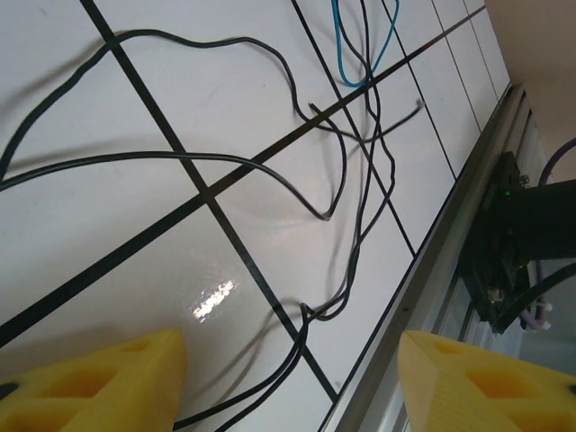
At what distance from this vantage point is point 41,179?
0.088 meters

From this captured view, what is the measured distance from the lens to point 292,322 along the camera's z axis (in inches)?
5.39

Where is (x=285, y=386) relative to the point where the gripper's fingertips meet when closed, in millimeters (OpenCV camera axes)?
(-2, 27, 36)

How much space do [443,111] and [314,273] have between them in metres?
0.204

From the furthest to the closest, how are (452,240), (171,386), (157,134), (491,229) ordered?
(491,229) > (452,240) > (157,134) > (171,386)

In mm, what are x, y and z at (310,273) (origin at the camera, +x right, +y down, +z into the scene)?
(10, 23, 148)

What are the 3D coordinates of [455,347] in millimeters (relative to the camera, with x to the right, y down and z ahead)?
(38, 29, 80)

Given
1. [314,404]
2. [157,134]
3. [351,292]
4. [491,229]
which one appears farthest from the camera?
[491,229]

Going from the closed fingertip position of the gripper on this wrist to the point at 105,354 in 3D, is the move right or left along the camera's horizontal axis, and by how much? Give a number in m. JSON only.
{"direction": "left", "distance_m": 0.040}

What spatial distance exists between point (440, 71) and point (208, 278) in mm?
271

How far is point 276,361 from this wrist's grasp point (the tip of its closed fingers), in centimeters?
3.9

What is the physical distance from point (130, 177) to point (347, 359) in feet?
0.379

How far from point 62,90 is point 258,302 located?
88mm

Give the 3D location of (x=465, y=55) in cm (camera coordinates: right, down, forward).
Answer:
(17.6, -16.0, 34.6)

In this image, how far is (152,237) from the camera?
0.344 feet

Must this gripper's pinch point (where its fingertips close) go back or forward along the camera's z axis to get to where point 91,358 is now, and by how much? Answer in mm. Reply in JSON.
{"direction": "back", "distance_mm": 19}

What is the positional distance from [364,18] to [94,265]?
0.206 m

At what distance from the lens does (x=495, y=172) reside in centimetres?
33.8

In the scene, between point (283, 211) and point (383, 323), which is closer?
point (283, 211)

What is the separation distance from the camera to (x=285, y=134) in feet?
0.496

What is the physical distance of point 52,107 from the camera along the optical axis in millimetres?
92

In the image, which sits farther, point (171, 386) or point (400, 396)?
point (400, 396)

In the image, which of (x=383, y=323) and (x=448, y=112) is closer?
(x=383, y=323)

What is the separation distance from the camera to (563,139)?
1.722ft

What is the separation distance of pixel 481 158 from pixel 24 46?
0.341 meters

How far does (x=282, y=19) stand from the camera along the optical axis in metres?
0.162

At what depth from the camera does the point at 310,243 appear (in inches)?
5.92
